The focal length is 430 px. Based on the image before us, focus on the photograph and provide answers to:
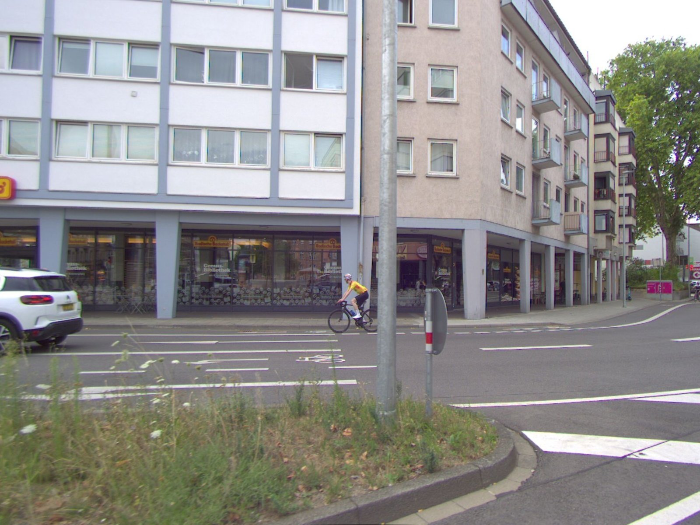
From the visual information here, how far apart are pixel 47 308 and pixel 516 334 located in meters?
10.9

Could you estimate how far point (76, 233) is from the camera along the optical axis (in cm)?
1844

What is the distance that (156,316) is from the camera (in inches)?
582

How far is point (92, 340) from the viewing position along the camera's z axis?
1000 centimetres

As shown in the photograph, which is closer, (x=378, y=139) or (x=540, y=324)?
(x=378, y=139)

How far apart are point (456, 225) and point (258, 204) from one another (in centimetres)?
745

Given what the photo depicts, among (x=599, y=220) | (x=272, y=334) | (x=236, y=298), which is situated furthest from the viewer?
(x=599, y=220)

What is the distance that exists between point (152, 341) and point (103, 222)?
1075 cm

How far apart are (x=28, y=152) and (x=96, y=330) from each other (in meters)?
9.01

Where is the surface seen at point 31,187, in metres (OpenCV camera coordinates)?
(-10.81, -2.46, 15.12)

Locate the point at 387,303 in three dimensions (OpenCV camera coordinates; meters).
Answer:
(0.33, 0.35, 3.76)

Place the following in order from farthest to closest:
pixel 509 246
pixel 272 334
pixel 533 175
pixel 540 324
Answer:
pixel 509 246 → pixel 533 175 → pixel 540 324 → pixel 272 334

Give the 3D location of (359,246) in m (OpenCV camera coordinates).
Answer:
(0.39, -0.59, 16.14)

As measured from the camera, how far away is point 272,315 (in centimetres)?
1577

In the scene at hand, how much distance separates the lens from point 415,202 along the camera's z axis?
53.8 ft

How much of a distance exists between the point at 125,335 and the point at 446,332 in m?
8.30

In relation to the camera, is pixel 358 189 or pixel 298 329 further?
pixel 358 189

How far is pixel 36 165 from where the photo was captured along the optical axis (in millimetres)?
15203

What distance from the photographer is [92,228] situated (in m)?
20.9

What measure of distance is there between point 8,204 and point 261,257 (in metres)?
12.0

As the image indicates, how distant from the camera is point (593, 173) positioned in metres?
30.4

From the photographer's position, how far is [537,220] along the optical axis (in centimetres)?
2051

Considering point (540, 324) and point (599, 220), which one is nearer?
point (540, 324)
